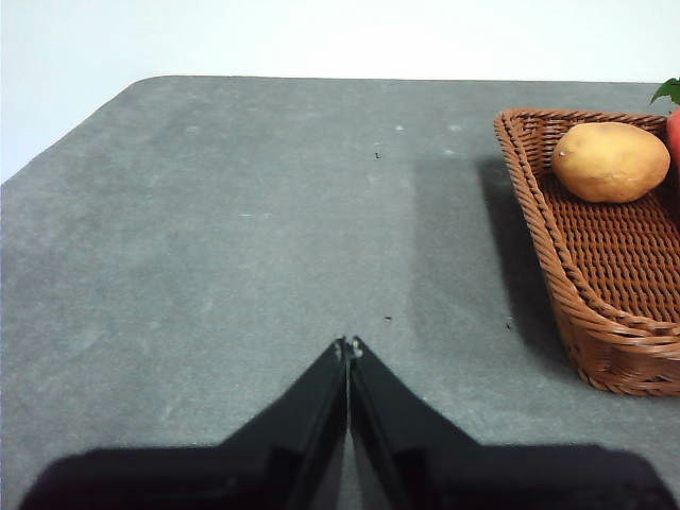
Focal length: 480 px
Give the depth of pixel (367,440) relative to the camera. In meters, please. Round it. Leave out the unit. 0.10
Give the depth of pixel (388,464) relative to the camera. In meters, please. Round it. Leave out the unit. 0.08
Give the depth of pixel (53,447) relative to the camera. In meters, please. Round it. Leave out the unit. 0.22
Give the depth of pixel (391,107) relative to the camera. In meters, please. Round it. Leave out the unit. 0.61
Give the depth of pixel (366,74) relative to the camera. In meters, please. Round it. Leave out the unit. 0.71
